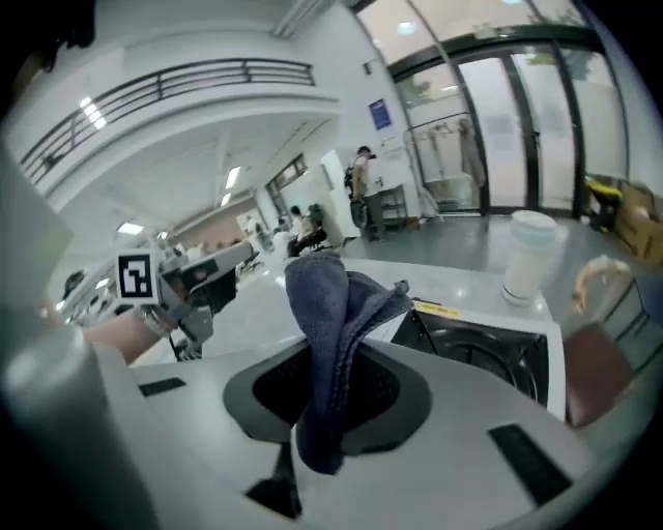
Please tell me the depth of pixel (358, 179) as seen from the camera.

1.90m

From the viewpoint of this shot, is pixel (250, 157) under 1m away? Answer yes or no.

no

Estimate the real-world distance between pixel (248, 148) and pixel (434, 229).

4.03m

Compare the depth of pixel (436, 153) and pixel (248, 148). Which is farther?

pixel (248, 148)

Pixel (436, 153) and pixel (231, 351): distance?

2.98m

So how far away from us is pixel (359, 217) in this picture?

2.26m

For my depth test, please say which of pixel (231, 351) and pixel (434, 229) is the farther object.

pixel (434, 229)

